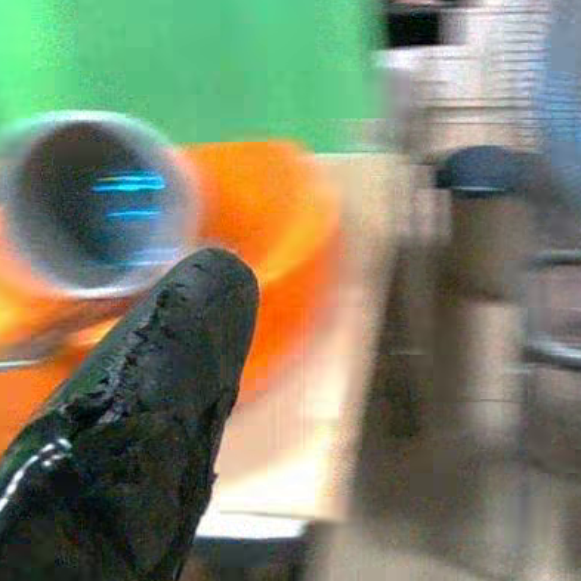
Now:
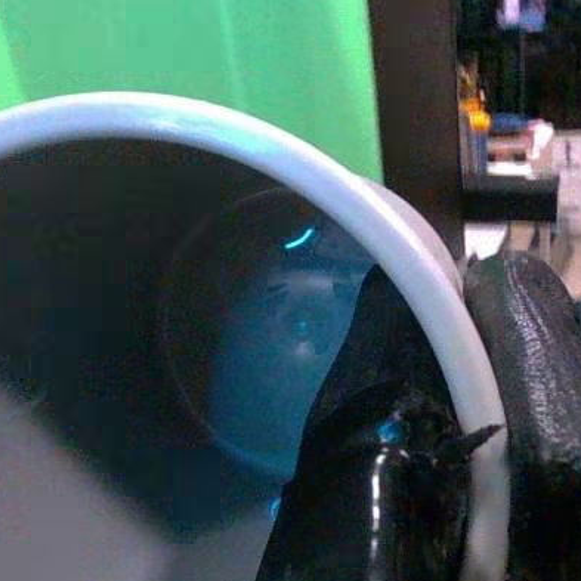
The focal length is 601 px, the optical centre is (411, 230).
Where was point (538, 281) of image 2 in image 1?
on the gripper
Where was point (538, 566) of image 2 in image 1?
on the gripper
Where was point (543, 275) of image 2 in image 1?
on the gripper
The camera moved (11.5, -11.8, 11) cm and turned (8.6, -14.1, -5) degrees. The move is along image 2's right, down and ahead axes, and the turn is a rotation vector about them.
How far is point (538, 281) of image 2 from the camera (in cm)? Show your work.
In image 1: it moves with the camera, so can't triangulate
Depth ≈ 7.5 cm
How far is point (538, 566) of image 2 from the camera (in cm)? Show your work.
In image 1: it moves with the camera, so can't triangulate
Depth ≈ 5.6 cm
